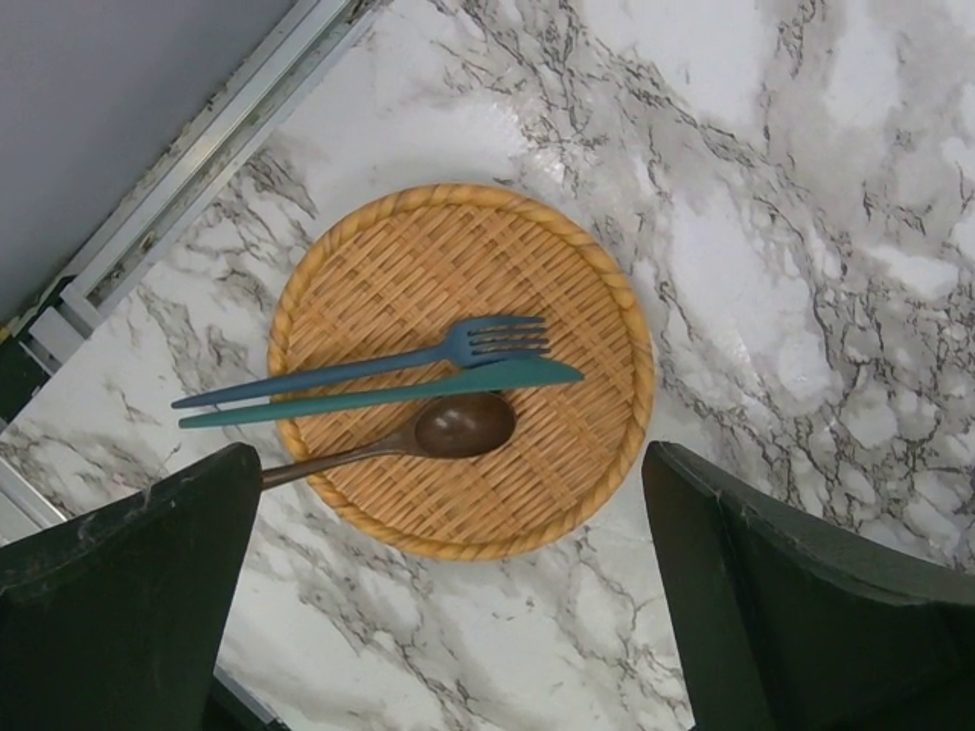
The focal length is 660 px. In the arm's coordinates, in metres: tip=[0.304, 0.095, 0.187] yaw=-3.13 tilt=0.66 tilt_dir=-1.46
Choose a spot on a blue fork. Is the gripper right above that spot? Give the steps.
Blue fork: at (495, 338)
Going straight down, the gripper lands at: (494, 340)
Error right in the image ≈ 0.000 m
Error up in the image ≈ 0.001 m
Image right, in the arm's axes = (cos(yaw), sin(yaw)) = (cos(-3.13), sin(-3.13)) = (-1.000, -0.012)
Image up, in the arm's axes = (-sin(yaw), cos(yaw)) = (0.012, -1.000)
Move = error right × image right + error up × image up = 0.000 × (-1.000, -0.012) + 0.001 × (0.012, -1.000) = (0.000, -0.001) m
Goal = tip + move = (0.304, 0.095) + (0.000, -0.001) = (0.304, 0.094) m
Distance to move = √(0.000² + (-0.001)²) = 0.001 m
Lined up (within 0.02 m)? 0.001 < 0.02, so yes
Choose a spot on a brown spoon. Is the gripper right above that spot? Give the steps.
Brown spoon: at (459, 427)
Going straight down, the gripper lands at: (494, 340)
Error right in the image ≈ -0.016 m
Error up in the image ≈ -0.039 m
Image right, in the arm's axes = (cos(yaw), sin(yaw)) = (cos(-3.13), sin(-3.13)) = (-1.000, -0.012)
Image up, in the arm's axes = (-sin(yaw), cos(yaw)) = (0.012, -1.000)
Move = error right × image right + error up × image up = -0.016 × (-1.000, -0.012) + (-0.039) × (0.012, -1.000) = (0.016, 0.039) m
Goal = tip + move = (0.304, 0.095) + (0.016, 0.039) = (0.320, 0.134) m
Distance to move = √(0.016² + 0.039²) = 0.042 m
Lined up (within 0.02 m)? 0.042 ≥ 0.02, so no
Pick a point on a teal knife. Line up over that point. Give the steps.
Teal knife: at (530, 372)
Going straight down, the gripper lands at: (494, 340)
Error right in the image ≈ 0.017 m
Error up in the image ≈ -0.014 m
Image right, in the arm's axes = (cos(yaw), sin(yaw)) = (cos(-3.13), sin(-3.13)) = (-1.000, -0.012)
Image up, in the arm's axes = (-sin(yaw), cos(yaw)) = (0.012, -1.000)
Move = error right × image right + error up × image up = 0.017 × (-1.000, -0.012) + (-0.014) × (0.012, -1.000) = (-0.017, 0.014) m
Goal = tip + move = (0.304, 0.095) + (-0.017, 0.014) = (0.287, 0.109) m
Distance to move = √((-0.017)² + 0.014²) = 0.022 m
Lined up already (within 0.02 m)? 0.022 ≥ 0.02, so no
